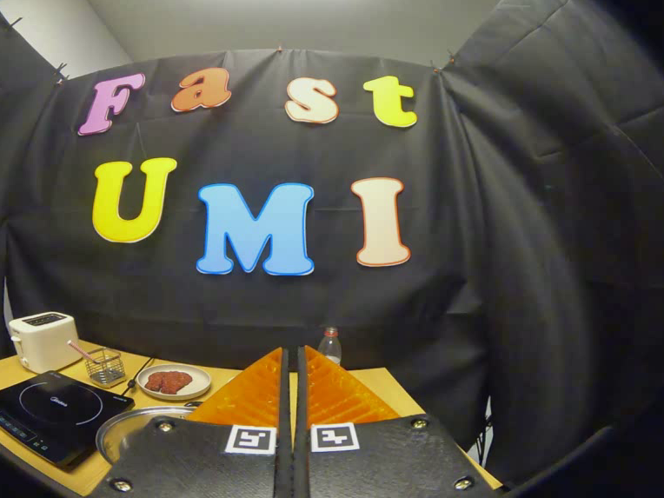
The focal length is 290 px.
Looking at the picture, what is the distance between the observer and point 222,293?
0.763 meters

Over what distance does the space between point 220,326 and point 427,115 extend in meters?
1.075

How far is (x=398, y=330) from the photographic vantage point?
81.9 cm

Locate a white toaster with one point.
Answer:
(41, 341)

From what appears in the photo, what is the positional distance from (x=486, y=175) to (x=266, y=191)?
675 millimetres

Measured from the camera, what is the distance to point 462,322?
78.4cm

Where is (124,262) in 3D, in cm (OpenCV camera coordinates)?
(-65.5, 5.8, 71.4)

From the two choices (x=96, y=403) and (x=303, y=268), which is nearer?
(x=96, y=403)

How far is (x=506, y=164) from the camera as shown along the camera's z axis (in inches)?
26.40

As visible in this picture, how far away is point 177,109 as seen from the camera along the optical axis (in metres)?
0.768

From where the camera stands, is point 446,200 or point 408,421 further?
point 446,200

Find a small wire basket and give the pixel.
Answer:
(104, 365)

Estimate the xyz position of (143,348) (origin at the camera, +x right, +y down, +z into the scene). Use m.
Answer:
(-0.596, 0.386, 0.712)

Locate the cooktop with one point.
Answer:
(45, 409)

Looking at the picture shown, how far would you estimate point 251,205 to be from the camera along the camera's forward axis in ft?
2.586

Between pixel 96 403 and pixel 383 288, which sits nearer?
pixel 96 403

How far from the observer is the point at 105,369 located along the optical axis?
491mm

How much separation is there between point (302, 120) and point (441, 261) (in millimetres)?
684

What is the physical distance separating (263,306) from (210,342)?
21.6cm

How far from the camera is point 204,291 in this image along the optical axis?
756 mm
